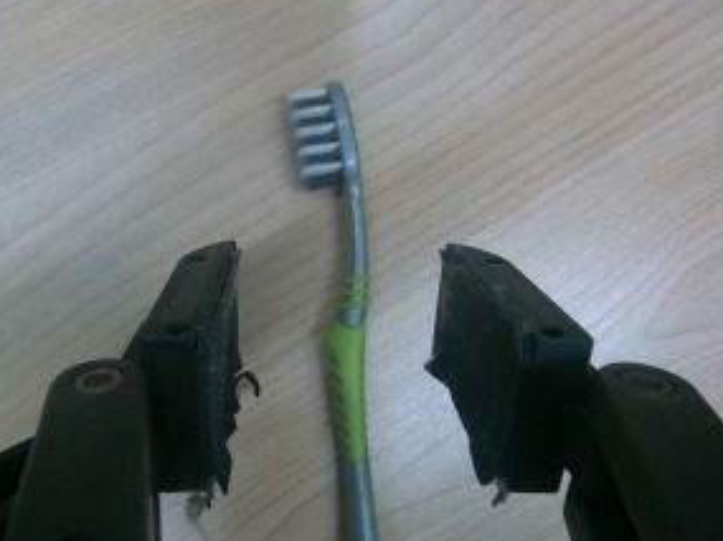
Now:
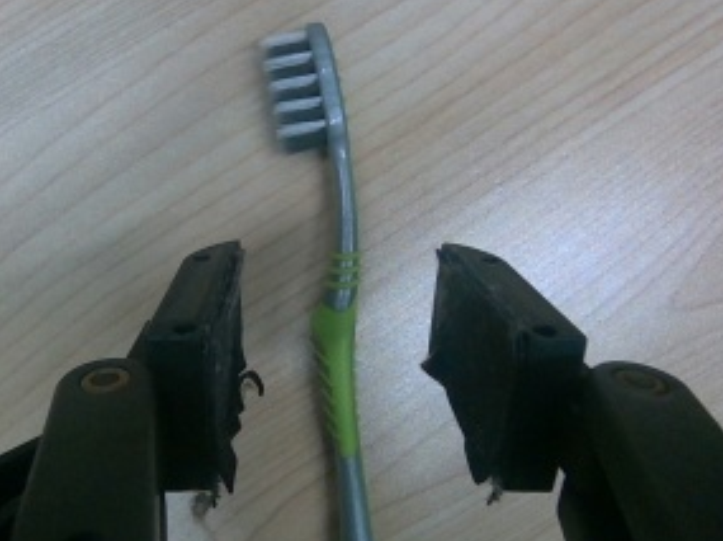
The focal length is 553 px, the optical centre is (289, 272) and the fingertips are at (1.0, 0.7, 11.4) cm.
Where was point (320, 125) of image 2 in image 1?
[337, 166]
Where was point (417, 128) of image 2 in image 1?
[419, 172]
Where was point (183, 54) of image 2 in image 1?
[221, 104]
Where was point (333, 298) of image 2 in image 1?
[346, 317]
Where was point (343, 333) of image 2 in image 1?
[354, 348]
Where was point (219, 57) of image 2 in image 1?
[251, 107]
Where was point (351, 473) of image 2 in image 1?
[359, 477]
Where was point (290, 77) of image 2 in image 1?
[313, 125]
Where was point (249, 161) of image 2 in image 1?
[275, 196]
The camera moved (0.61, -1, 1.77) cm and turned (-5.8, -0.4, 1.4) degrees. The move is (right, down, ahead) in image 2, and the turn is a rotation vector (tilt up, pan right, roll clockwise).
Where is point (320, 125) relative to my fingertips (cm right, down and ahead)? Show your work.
Same point in image 1: (337, 166)
Lens distortion: small
With the camera's turn undone = (337, 166) rotated by (5.8, 0.4, -1.4) degrees = (339, 105)
Shift in y = 105 - 125 = -20 px
Pixels from centre = 105 - 272 = -167 px
Depth = (focal length * move down - pixels from centre * move ahead) / shift = (553 * (-1) - (-167) * 1.77) / (-20) = (-553 - (-295.59)) / (-20) = -257.41 / (-20) = 12.9 cm
Right of the camera = (x - centre x) * depth / focal length = (320 - 289) * 12.9 / 553 = 0.7 cm
Down from the camera = (y - centre y) * depth / focal length = (125 - 272) * 12.9 / 553 = -3.4 cm
Offset = (right, down, depth) - fingertips = (0.7, -3.4, 12.9) - (1.0, 0.7, 11.4) = (-0.3, -4.1, 1.5) cm
Between the fingers? no
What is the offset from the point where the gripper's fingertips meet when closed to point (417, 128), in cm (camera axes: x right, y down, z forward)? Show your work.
Same point in image 1: (419, 172)
Lens distortion: small
With the camera's turn undone = (419, 172) rotated by (5.8, 0.4, -1.4) degrees = (423, 109)
Shift in y = 109 - 128 = -19 px
Pixels from centre = 109 - 272 = -163 px
Depth = (focal length * move down - pixels from centre * move ahead) / shift = (553 * (-1) - (-163) * 1.77) / (-19) = (-553 - (-288.51)) / (-19) = -264.49 / (-19) = 13.9 cm
Right of the camera = (x - centre x) * depth / focal length = (417 - 289) * 13.9 / 553 = 3.2 cm
Down from the camera = (y - centre y) * depth / focal length = (128 - 272) * 13.9 / 553 = -3.6 cm
Offset = (right, down, depth) - fingertips = (3.2, -3.6, 13.9) - (1.0, 0.7, 11.4) = (2.2, -4.3, 2.5) cm
Between the fingers? no
